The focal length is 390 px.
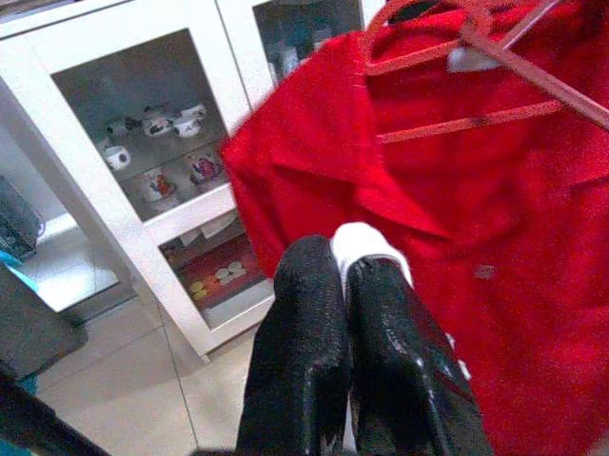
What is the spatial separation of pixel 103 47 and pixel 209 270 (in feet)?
2.106

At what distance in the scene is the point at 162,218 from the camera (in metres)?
0.829

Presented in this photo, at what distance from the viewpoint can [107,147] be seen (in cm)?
81.3

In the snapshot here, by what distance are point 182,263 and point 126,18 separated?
527 millimetres

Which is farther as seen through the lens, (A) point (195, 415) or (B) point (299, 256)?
(A) point (195, 415)

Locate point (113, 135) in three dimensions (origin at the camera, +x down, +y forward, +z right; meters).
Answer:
(-0.203, 0.833, -0.422)

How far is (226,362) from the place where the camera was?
1.044 metres

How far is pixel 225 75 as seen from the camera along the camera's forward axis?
75.0 cm

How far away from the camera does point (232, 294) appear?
111.8cm

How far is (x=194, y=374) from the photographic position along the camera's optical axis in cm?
103.8

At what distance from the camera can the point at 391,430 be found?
6.2 centimetres

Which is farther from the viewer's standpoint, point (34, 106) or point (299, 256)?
point (34, 106)

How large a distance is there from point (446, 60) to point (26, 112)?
67.9cm

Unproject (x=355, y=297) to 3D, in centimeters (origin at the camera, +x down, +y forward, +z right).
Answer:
(1.3, 7.3, 0.9)

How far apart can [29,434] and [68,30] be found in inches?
23.33

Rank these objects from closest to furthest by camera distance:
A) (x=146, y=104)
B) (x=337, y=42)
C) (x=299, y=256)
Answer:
(x=299, y=256) < (x=337, y=42) < (x=146, y=104)

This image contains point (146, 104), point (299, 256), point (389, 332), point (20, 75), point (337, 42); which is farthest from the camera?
point (146, 104)

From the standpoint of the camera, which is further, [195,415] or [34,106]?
[195,415]

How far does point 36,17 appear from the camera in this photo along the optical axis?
58.8cm

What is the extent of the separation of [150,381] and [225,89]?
798 mm

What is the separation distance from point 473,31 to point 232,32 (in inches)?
23.99

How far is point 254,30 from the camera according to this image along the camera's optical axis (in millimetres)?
733

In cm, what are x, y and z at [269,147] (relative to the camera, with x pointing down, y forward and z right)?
(-6.4, 30.3, -3.0)
